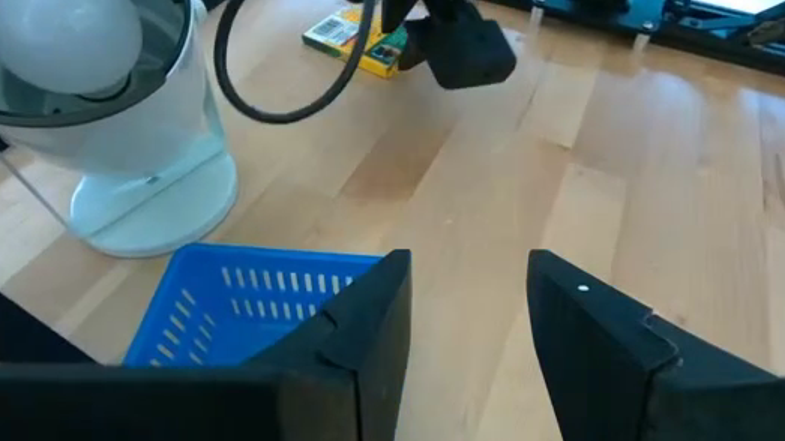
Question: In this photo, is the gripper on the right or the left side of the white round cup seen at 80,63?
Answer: right

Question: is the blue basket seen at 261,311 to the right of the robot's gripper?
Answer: No.

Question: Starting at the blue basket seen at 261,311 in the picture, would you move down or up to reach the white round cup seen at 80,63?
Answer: up

